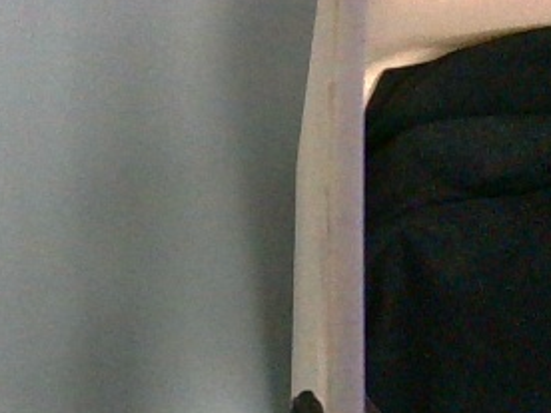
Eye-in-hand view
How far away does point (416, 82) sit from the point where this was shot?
25.7 centimeters.
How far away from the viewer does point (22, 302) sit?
30.5 centimeters.
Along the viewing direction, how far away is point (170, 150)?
31.6 centimeters.
